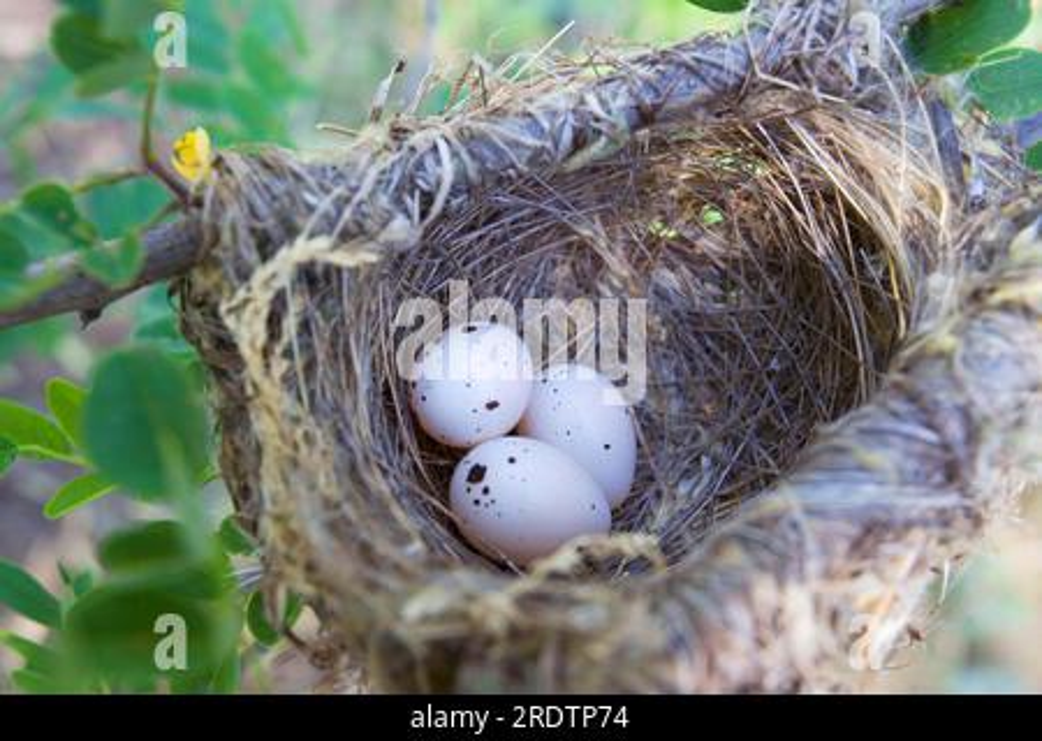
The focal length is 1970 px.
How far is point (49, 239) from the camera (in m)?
0.216
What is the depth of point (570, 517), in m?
0.272
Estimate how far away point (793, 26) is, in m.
0.270
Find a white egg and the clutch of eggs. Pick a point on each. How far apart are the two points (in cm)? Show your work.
White egg: at (524, 499), depth ≈ 27.1 cm
Clutch of eggs: at (536, 459), depth ≈ 27.7 cm
Offset across the image ≈ 0.5 cm
Depth offset = 27.7 - 27.1 = 0.6 cm
Straight-line distance = √(offset across the image² + depth offset²) = √(0.5² + 0.6²) = 0.8 cm
